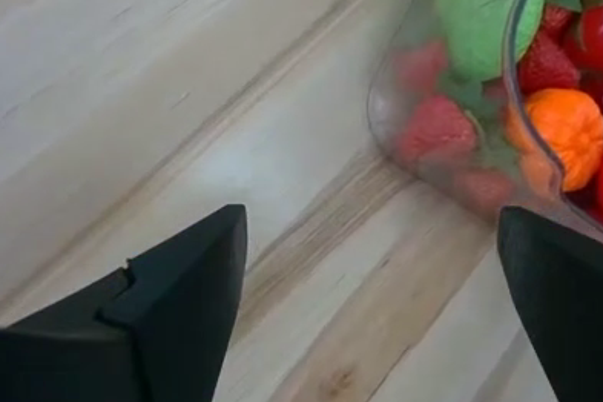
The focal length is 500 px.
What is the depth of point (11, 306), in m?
0.17
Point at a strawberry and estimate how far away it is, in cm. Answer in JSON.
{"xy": [545, 68], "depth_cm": 24.0}
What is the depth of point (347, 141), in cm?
23.0
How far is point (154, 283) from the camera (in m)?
0.07
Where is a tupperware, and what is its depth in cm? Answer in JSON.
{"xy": [470, 129], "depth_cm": 21.8}
